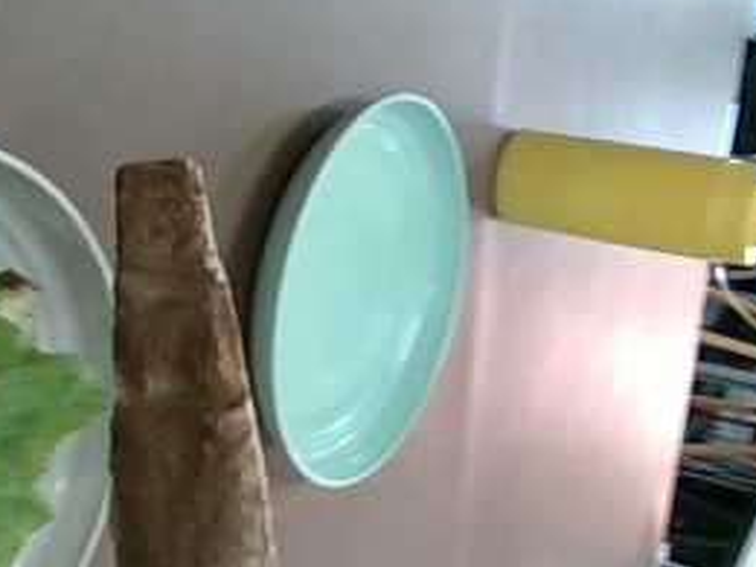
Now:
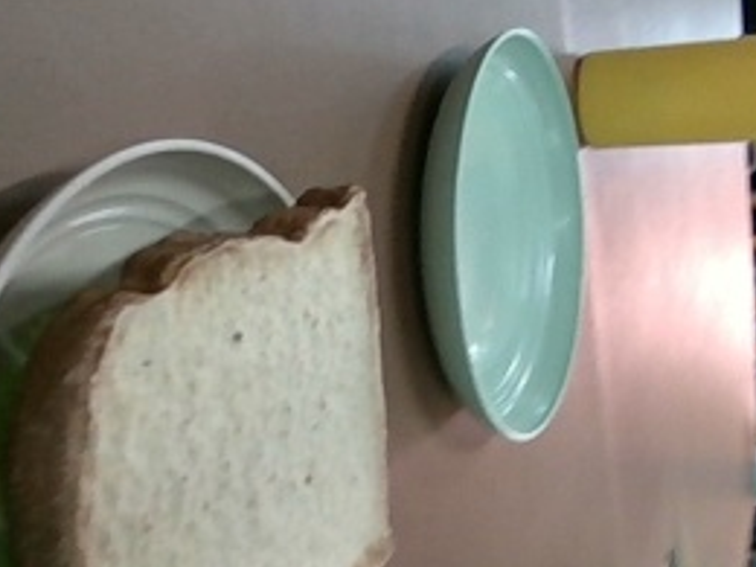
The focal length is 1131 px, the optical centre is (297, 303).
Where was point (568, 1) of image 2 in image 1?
[507, 75]
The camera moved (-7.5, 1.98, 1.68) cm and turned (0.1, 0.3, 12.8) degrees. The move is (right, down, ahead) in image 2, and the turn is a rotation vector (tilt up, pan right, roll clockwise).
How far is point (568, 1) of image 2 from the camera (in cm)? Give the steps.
In image 1: (507, 75)
Lens distortion: small
With the camera's turn undone = (507, 75) rotated by (-0.1, -0.3, -12.8) degrees = (445, 37)
Shift in x = 445 - 568 = -123 px
Pixels from centre = 445 - 297 = 148 px
Depth = (focal length * move right - pixels from centre * move ahead) / shift = (1131 * (-7.5) - 148 * 1.68) / (-123) = (-8482.5 - 248.64) / (-123) = -8731.14 / (-123) = 71.0 cm
